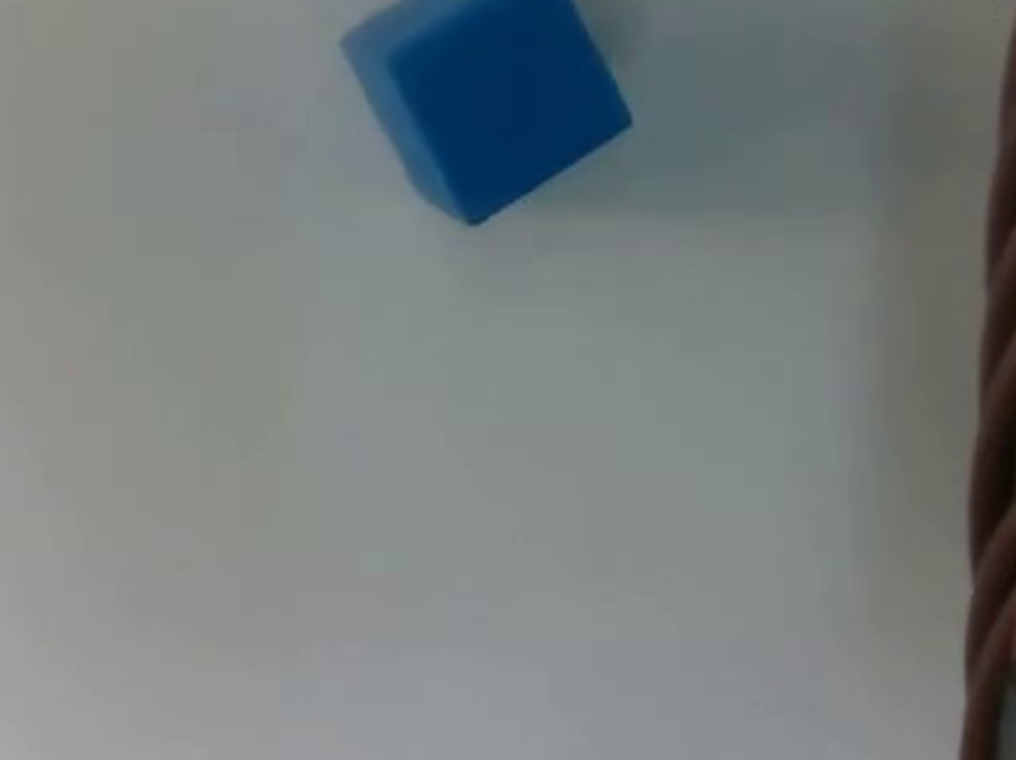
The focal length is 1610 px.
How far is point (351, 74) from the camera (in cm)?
25.7
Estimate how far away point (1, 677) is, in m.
0.258
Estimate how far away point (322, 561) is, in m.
0.272
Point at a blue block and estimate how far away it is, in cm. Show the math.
Location: (485, 88)
Edges: (390, 141), (586, 23)
Apparent span = √((586 − 390)² + (141 − 23)²) = 229 px
Real span ≈ 3.6 cm
Depth = focal length × real span / apparent span = 1610 × 3.6 / 229 = 25.3 cm
